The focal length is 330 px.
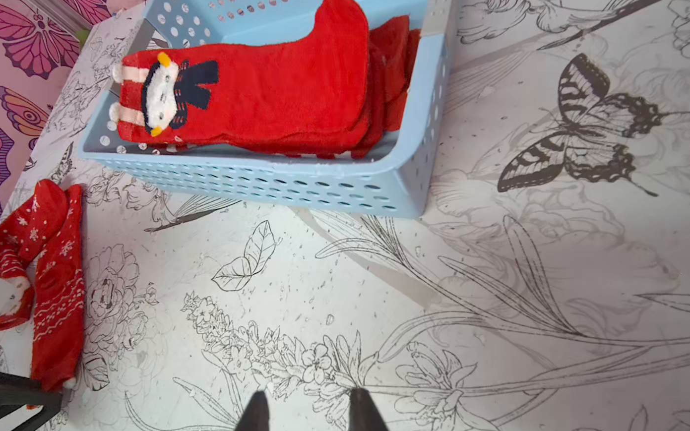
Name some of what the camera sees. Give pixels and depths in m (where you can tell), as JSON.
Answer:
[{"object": "blue basket", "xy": [253, 180]}, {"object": "animal-face cuff", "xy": [161, 96], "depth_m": 0.286}]

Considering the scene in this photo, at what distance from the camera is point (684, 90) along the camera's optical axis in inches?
7.54

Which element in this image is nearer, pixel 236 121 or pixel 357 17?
pixel 357 17

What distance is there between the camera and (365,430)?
0.255ft

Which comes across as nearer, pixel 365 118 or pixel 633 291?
pixel 633 291

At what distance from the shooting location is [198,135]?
26.6 centimetres

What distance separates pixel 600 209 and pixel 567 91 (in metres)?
0.07

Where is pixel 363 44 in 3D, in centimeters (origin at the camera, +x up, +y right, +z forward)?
(9.2, 0.9, 19.7)

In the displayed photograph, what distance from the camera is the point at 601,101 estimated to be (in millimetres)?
205

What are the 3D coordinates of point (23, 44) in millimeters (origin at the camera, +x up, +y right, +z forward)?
(303, -610, 571)

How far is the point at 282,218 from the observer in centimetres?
26.1

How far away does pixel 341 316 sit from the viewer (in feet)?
0.70

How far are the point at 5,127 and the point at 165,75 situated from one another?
1.740ft

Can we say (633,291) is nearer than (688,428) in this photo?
No

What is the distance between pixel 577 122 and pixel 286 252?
19.4cm

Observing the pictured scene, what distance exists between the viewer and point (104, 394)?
267mm

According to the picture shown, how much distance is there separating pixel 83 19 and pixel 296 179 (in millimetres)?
768

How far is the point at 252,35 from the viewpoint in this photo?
36.0 centimetres
